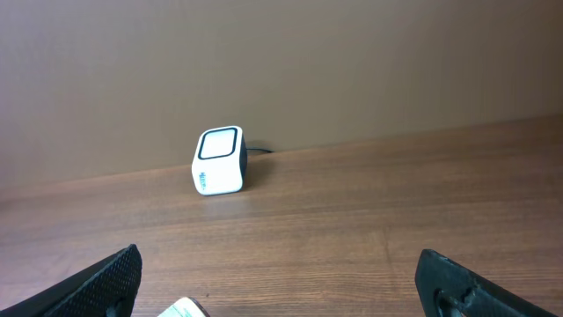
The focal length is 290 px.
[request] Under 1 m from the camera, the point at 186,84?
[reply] Yes.
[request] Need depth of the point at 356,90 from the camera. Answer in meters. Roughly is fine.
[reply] The depth is 0.58 m.
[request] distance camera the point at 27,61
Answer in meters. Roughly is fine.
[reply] 0.60 m from the camera.
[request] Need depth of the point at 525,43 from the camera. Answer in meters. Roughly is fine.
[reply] Estimated at 0.51 m.
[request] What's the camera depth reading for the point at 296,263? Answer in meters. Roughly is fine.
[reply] Roughly 0.34 m from the viewpoint.
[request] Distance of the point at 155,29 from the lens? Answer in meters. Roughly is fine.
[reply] It's 0.55 m away.
